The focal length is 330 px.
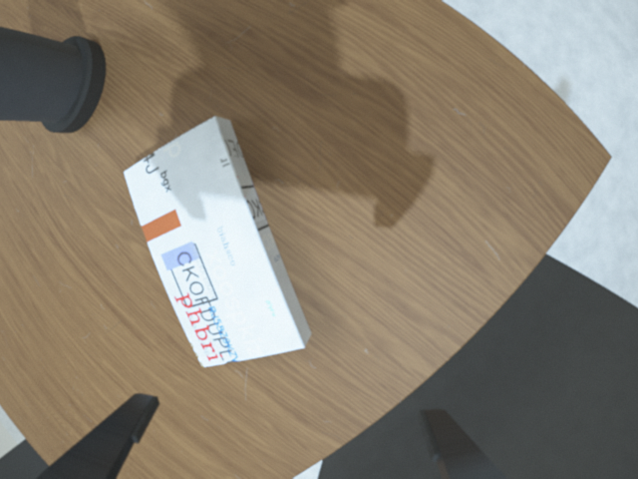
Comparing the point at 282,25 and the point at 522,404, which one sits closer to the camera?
the point at 282,25

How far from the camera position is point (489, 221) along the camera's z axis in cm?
18.3

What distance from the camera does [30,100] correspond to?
162 millimetres

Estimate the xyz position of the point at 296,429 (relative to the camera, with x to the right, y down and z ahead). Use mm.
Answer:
(-18, 156, 241)

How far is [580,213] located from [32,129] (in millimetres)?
1282

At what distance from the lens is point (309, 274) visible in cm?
21.2

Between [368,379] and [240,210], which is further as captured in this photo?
[368,379]

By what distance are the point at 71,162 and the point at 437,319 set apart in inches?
12.94

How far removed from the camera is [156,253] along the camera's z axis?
20.9cm

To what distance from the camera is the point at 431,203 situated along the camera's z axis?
0.19m

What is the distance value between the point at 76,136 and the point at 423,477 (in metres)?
0.78

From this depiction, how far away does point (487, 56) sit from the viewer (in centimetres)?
16.3

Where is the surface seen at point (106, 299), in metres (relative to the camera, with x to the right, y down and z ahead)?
(-0.195, 0.055, 0.257)

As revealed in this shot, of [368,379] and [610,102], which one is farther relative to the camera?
[610,102]

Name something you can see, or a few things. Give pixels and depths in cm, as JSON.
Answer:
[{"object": "box", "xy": [215, 247], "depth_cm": 19.8}]

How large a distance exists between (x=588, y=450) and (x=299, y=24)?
0.57 metres

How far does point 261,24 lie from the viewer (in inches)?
7.32

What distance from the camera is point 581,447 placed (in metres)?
0.29
